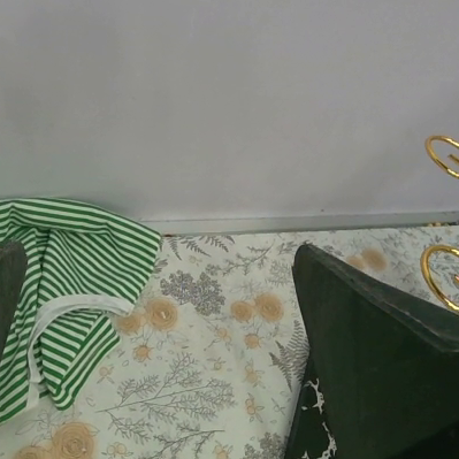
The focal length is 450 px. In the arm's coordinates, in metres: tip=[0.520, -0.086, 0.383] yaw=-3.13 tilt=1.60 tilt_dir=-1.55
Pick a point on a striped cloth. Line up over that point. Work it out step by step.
Striped cloth: pixel (86, 251)
Where the gripper would land: below the picture
Gap right in the picture: about 0.004 m
Gap up in the picture: about 0.230 m
Picture right, in the arm's axes = (cos(yaw), sin(yaw)) = (cos(-3.13), sin(-3.13)) = (-1.000, -0.012)
Picture up, in the arm's axes = (-sin(yaw), cos(yaw)) = (0.012, -1.000)
Move = gap right * picture right + gap up * picture up = 0.004 * (-1.000, -0.012) + 0.230 * (0.012, -1.000) = (-0.001, -0.230) m
Target = tip + move = (0.520, -0.086) + (-0.001, -0.230) = (0.519, -0.316) m
Distance to move = sqrt((-0.001)^2 + (-0.230)^2) = 0.230 m
Lined up already (within 0.02 m)? 0.230 >= 0.02, so no
